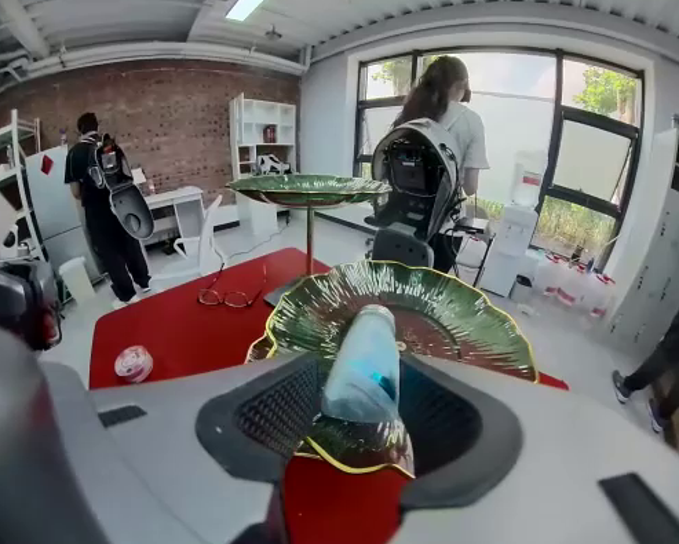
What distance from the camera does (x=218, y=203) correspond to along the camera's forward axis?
43.96 inches

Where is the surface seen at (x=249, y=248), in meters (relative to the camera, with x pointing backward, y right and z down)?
(-2.603, -1.160, -0.288)

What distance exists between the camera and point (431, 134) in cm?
54.7

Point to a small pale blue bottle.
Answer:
(364, 362)

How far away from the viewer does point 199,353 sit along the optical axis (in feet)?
1.090

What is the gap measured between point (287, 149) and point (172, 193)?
1.969 meters

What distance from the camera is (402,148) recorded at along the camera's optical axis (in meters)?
0.668

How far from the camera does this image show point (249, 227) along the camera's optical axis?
298.3 centimetres

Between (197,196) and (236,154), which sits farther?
(236,154)

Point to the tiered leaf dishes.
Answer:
(466, 316)

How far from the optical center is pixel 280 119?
2762 mm

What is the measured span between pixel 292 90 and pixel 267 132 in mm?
1046

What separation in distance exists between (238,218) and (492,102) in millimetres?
3886

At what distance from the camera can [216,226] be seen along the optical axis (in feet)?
10.080

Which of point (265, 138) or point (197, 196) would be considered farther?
point (265, 138)

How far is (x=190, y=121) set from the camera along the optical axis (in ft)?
7.028

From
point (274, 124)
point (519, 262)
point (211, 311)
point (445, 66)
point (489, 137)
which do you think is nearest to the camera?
point (211, 311)

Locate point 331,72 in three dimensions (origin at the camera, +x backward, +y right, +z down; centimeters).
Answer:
(-237.7, -20.0, -302.7)

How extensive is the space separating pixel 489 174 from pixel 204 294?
8.973 feet
